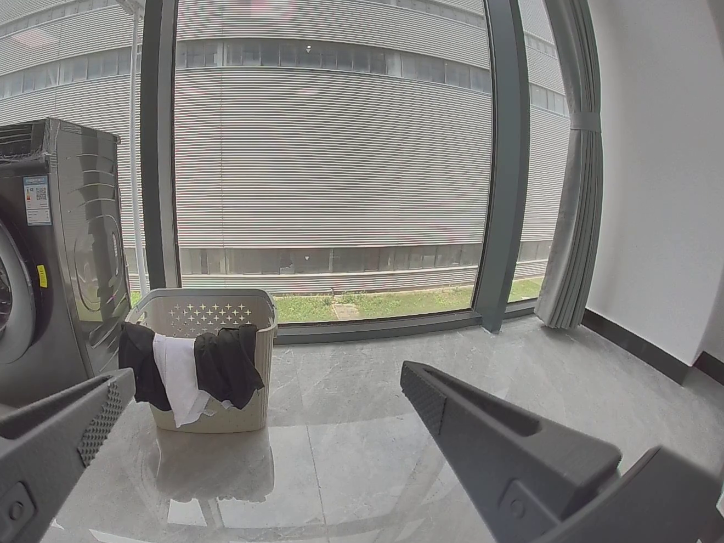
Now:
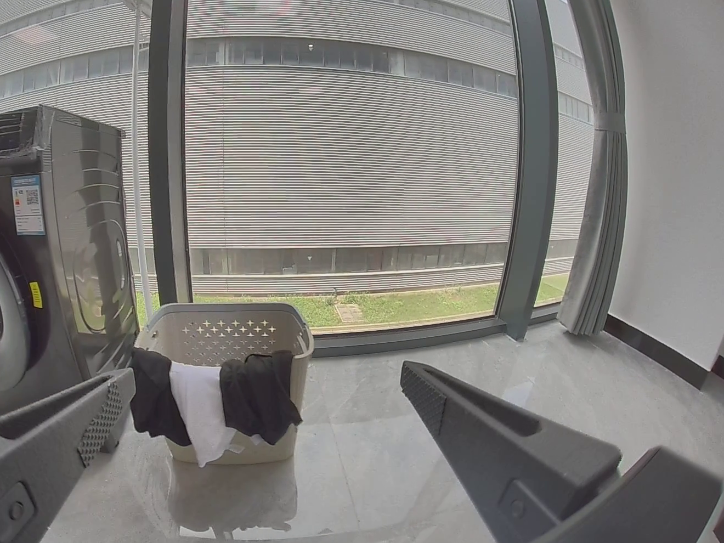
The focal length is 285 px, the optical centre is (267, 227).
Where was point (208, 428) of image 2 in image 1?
[183, 391]
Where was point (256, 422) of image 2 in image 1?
[225, 387]
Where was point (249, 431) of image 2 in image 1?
[220, 397]
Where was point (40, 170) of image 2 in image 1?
[48, 172]
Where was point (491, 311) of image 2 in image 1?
[467, 304]
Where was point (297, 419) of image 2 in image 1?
[259, 386]
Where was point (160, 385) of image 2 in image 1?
[144, 352]
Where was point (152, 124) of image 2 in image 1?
[143, 126]
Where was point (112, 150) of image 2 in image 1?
[108, 153]
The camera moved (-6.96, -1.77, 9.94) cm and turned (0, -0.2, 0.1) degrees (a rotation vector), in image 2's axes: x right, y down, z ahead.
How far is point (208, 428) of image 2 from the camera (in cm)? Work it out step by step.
Same point in image 1: (183, 391)
Lens distortion: too large to triangulate
Depth: about 46.0 cm
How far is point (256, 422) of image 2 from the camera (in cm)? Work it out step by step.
Same point in image 1: (225, 387)
Lens distortion: too large to triangulate
Depth: about 48.6 cm
